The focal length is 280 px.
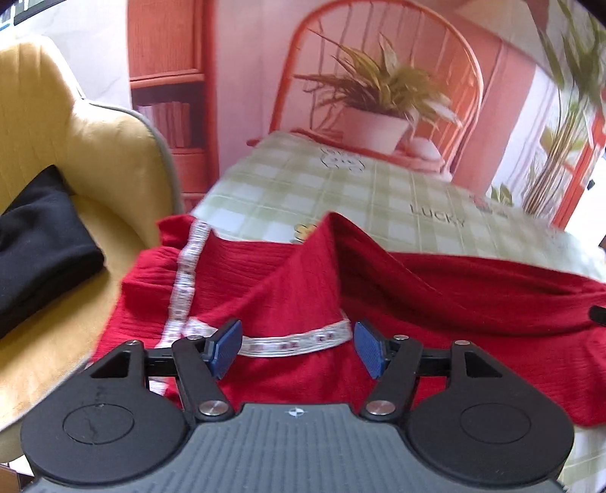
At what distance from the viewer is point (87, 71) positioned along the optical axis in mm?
735

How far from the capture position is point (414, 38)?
0.364m

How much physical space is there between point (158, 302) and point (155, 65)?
55.0 cm

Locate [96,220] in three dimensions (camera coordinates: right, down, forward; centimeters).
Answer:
(-33.3, -6.3, 39.2)

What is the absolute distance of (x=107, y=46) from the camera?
2.189 ft

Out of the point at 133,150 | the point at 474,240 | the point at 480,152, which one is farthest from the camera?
the point at 480,152

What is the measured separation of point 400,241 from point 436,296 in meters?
0.102

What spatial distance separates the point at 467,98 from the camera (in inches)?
16.61

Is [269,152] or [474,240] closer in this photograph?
[474,240]

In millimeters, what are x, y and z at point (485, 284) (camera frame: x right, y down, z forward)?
(227, 31, 294)

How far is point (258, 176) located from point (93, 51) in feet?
3.413

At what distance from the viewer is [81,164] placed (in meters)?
0.360

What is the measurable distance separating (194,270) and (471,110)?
1.856 ft

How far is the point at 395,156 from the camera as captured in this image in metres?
0.561

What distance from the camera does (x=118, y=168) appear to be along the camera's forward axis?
0.305 m

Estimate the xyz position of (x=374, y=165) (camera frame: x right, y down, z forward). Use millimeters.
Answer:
(127, -153, 444)

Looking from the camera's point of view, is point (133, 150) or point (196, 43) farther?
point (196, 43)

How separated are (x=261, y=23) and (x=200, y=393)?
22.31 inches

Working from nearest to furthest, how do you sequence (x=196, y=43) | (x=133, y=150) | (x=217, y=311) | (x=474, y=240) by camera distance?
(x=217, y=311)
(x=133, y=150)
(x=474, y=240)
(x=196, y=43)

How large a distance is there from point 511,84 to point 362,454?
63.5 centimetres

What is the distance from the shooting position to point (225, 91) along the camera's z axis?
0.508 metres

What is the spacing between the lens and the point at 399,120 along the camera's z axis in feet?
1.631

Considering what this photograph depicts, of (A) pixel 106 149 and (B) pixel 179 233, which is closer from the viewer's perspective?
(B) pixel 179 233
